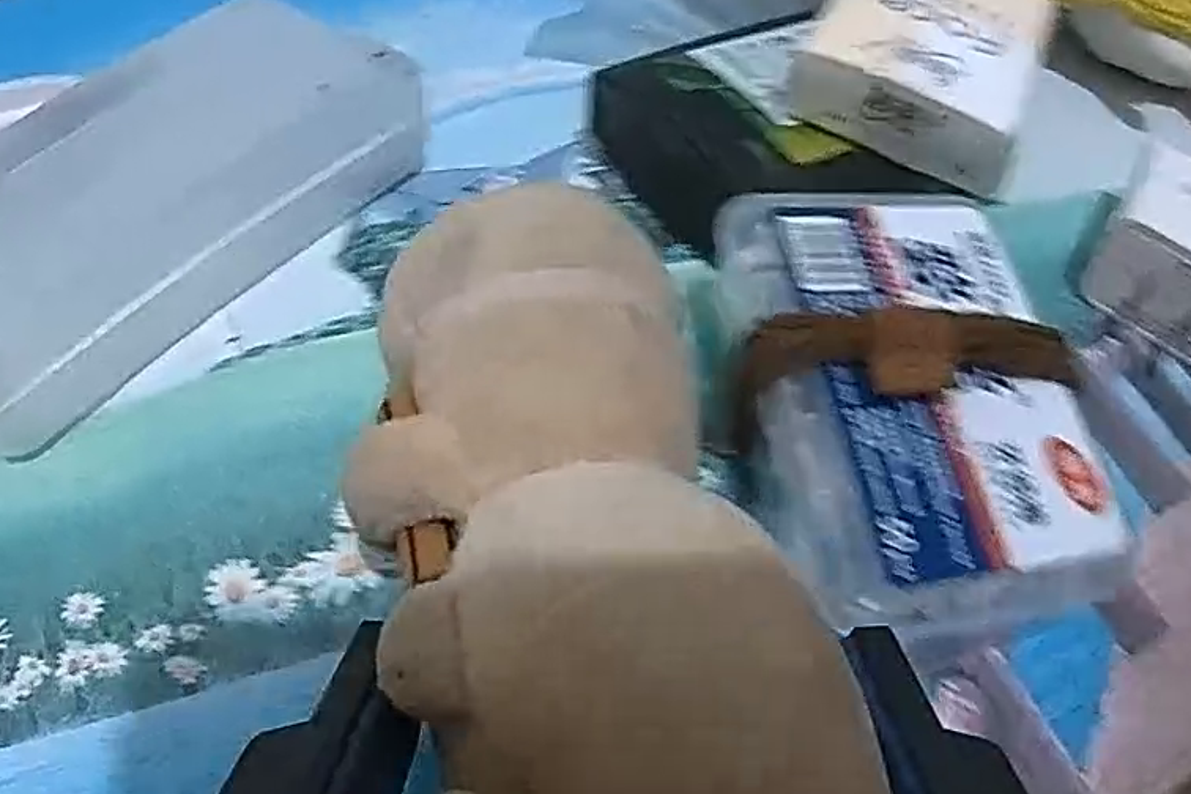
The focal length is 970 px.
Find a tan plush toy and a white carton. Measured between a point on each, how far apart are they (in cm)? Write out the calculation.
Tan plush toy: pixel (641, 703), depth: about 8.2 cm
White carton: pixel (922, 63), depth: about 17.9 cm
Offset in the image plane: about 11.0 cm
Depth offset = 17.9 - 8.2 = 9.7 cm
Total distance = sqrt(offset in the image plane^2 + depth offset^2) = sqrt(11.0^2 + 9.7^2) = 14.7 cm
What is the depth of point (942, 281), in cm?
15.6
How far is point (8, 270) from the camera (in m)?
0.147
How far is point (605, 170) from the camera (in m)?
0.216
